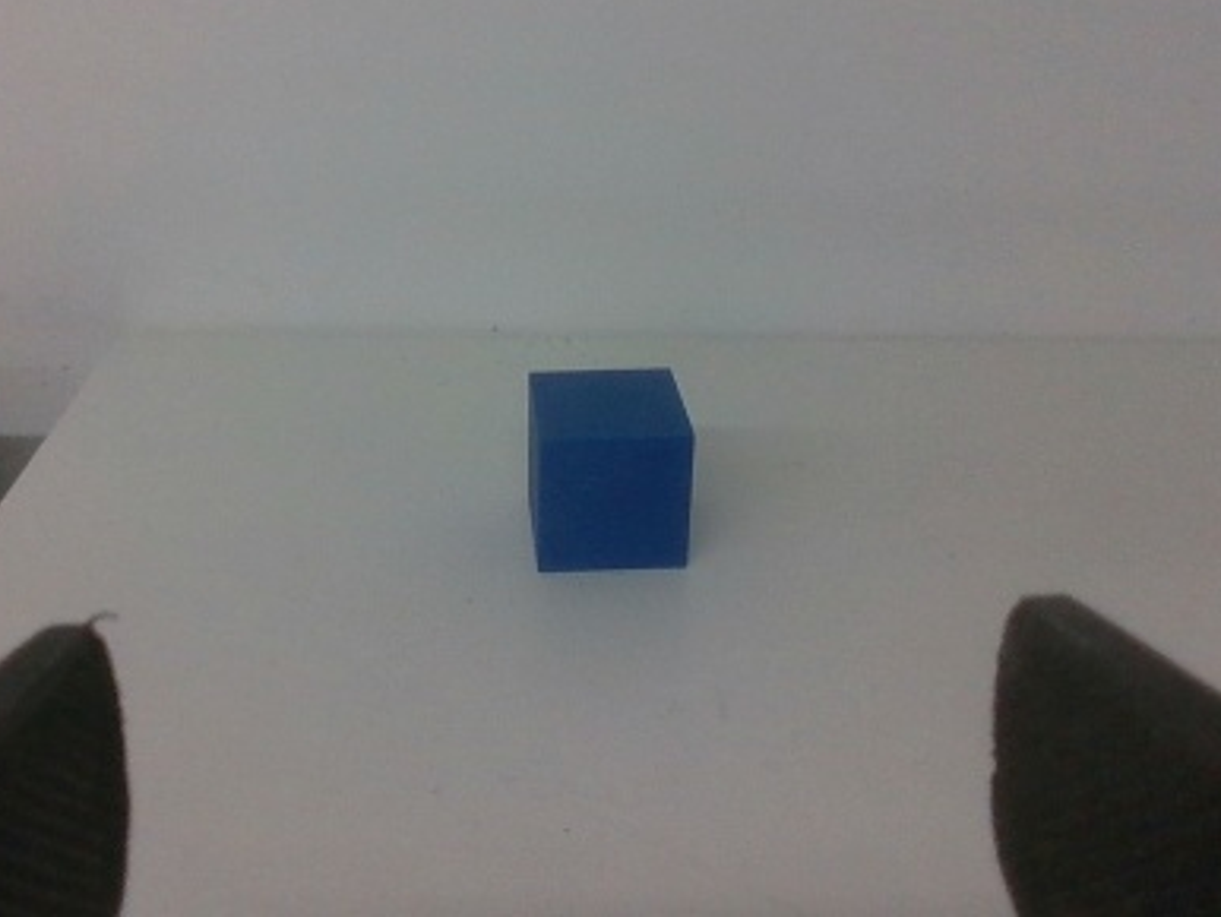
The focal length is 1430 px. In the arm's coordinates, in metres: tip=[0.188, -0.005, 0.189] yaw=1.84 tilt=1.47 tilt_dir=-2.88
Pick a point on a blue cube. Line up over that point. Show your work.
Blue cube: pixel (608, 415)
Spot straight below the gripper: below the image
Error right in the image ≈ 0.033 m
Error up in the image ≈ 0.304 m
Image right, in the arm's axes = (cos(yaw), sin(yaw)) = (cos(1.84), sin(1.84)) = (-0.266, 0.964)
Image up, in the arm's axes = (-sin(yaw), cos(yaw)) = (-0.964, -0.266)
Move = error right * image right + error up * image up = 0.033 * (-0.266, 0.964) + 0.304 * (-0.964, -0.266) = (-0.302, -0.049) m
Goal = tip + move = (0.188, -0.005) + (-0.302, -0.049) = (-0.114, -0.054) m
Distance to move = sqrt((-0.302)^2 + (-0.049)^2) = 0.306 m
Lined up to begin with (within 0.02 m)? 0.306 >= 0.02, so no
